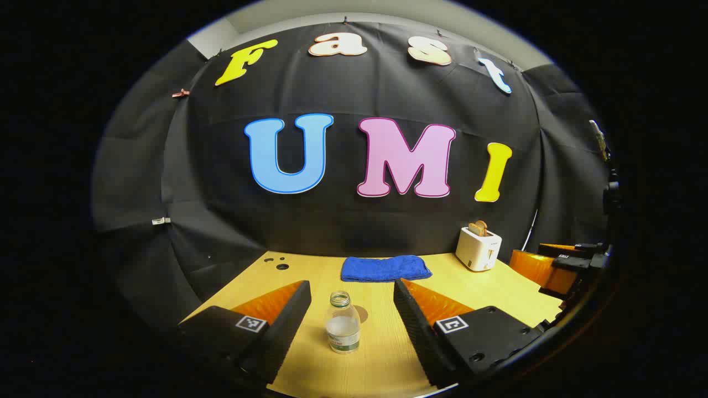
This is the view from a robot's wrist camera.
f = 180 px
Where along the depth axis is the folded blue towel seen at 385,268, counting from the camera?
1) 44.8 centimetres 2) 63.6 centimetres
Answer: 2
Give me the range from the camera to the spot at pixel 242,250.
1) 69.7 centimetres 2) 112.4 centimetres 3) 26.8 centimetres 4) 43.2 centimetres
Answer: 1
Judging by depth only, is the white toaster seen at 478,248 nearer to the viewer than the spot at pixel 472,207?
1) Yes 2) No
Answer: 1
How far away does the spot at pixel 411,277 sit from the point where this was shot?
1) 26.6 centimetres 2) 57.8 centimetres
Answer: 2
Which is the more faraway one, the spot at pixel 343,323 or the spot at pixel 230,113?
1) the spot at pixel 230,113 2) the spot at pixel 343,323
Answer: 1
